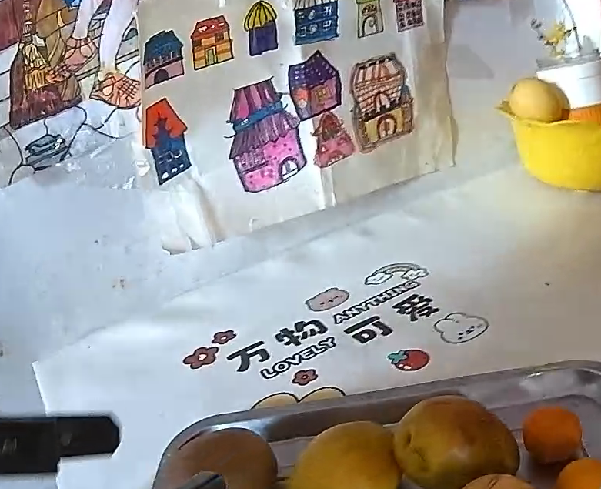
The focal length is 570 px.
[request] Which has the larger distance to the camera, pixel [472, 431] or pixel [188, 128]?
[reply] Of pixel [472, 431] and pixel [188, 128], the one sitting further away is pixel [188, 128].
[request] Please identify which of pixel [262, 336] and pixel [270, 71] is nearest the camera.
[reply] Of pixel [262, 336] and pixel [270, 71], the camera is closer to pixel [262, 336].
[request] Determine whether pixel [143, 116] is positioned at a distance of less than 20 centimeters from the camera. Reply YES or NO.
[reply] NO.
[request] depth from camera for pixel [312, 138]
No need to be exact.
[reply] The distance between the camera and pixel [312, 138] comes out to 61 centimeters.
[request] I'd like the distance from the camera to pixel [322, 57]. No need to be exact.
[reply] Seen from the camera, pixel [322, 57] lies at a depth of 59 centimeters.
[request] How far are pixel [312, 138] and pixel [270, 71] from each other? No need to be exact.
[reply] The actual distance between pixel [312, 138] and pixel [270, 71] is close to 9 centimeters.
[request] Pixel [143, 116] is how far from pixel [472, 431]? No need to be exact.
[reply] distance from pixel [472, 431] to pixel [143, 116] is roughly 42 centimeters
